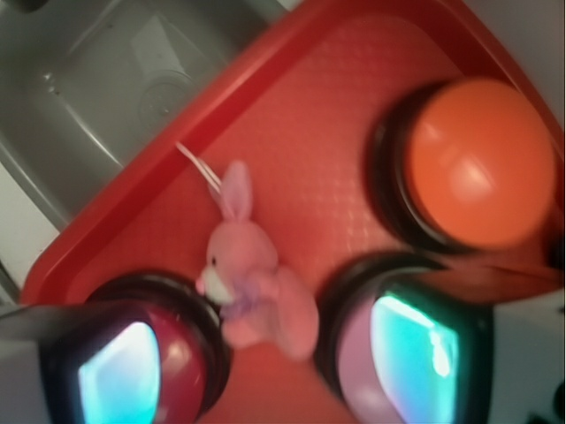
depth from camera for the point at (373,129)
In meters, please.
Estimated at 0.145 m.
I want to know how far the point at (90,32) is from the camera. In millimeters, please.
Looks like 209 mm.
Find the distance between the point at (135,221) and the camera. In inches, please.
That's 5.9 in.
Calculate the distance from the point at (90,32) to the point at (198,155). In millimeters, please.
Just about 163 mm.
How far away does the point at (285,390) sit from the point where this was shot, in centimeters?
Approximately 15.1 cm.
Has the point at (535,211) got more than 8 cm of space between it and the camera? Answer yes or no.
Yes
